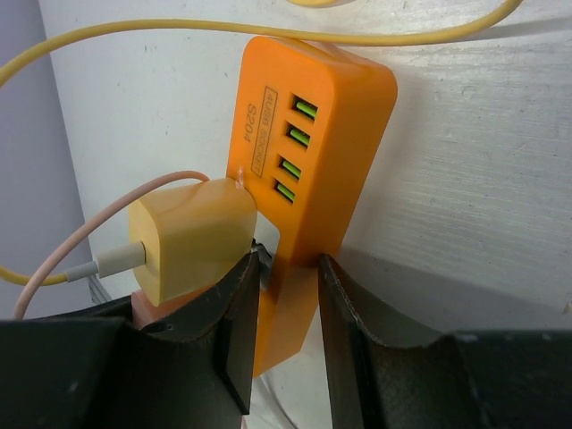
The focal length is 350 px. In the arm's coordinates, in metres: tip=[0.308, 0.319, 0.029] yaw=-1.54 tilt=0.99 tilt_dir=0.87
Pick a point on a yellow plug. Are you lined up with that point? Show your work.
Yellow plug: at (191, 231)
Spot straight below the gripper: (289, 262)
Offset right in the image ≈ -0.007 m
Offset up in the image ≈ 0.020 m
Image right, in the arm's axes = (cos(yaw), sin(yaw)) = (cos(-1.54), sin(-1.54)) = (0.031, -1.000)
Image up, in the arm's axes = (-sin(yaw), cos(yaw)) = (1.000, 0.031)
Move = offset right * image right + offset up * image up = -0.007 * (0.031, -1.000) + 0.020 * (1.000, 0.031) = (0.020, 0.008) m
Goal = tip + move = (0.308, 0.319) + (0.020, 0.008) = (0.328, 0.327) m
Length of the move = sqrt(0.020^2 + 0.008^2) = 0.022 m
Lined up (within 0.02 m)? 0.022 >= 0.02, so no
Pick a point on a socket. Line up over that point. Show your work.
Socket: at (321, 135)
Spot straight below the gripper: (289, 262)
Offset right in the image ≈ 0.027 m
Offset up in the image ≈ 0.054 m
Image right, in the arm's axes = (cos(yaw), sin(yaw)) = (cos(-1.54), sin(-1.54)) = (0.031, -1.000)
Image up, in the arm's axes = (-sin(yaw), cos(yaw)) = (1.000, 0.031)
Move = offset right * image right + offset up * image up = 0.027 * (0.031, -1.000) + 0.054 * (1.000, 0.031) = (0.055, -0.025) m
Goal = tip + move = (0.308, 0.319) + (0.055, -0.025) = (0.363, 0.294) m
Length of the move = sqrt(0.055^2 + (-0.025)^2) = 0.060 m
Lined up already (within 0.02 m)? 0.060 >= 0.02, so no
